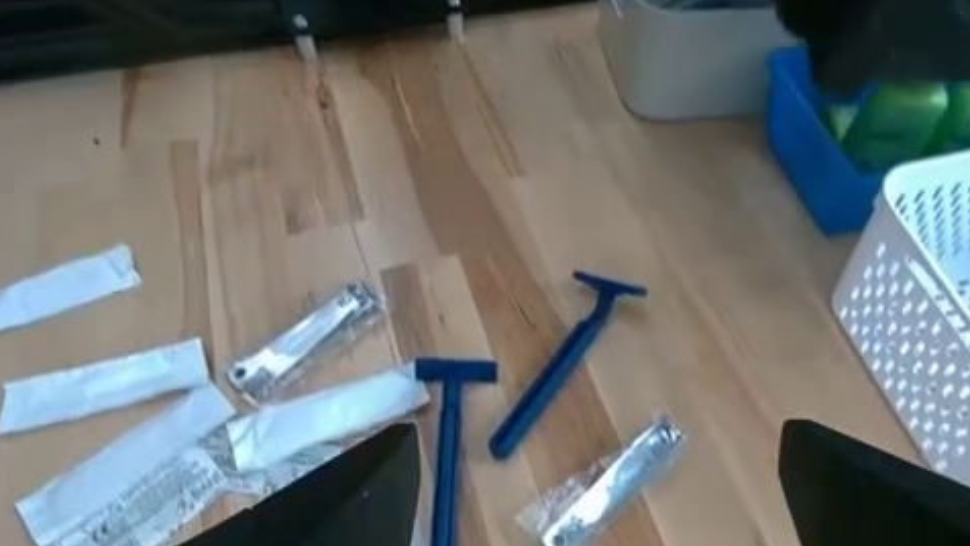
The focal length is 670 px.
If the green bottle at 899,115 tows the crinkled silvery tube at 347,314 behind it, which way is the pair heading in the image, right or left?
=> Right
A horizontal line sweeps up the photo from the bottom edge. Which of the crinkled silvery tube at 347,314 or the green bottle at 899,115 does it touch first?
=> The crinkled silvery tube
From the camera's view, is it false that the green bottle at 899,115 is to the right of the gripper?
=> No
